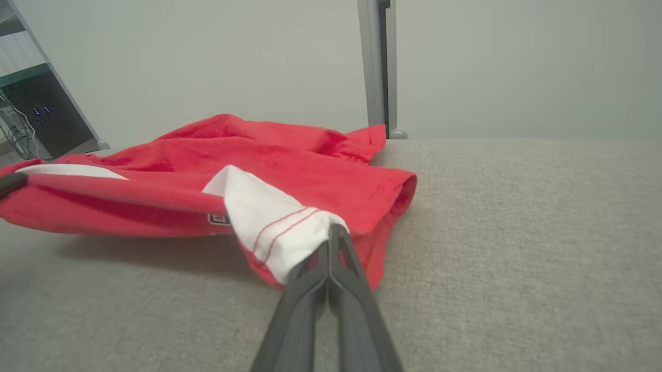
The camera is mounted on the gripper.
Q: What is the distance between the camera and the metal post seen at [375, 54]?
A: 0.576 metres
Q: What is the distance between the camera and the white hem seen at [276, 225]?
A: 0.092 metres
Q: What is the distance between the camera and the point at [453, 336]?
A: 0.123 metres
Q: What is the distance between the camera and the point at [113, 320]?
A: 0.156 metres
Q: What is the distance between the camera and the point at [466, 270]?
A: 0.152 metres
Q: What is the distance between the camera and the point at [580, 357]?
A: 0.109 metres
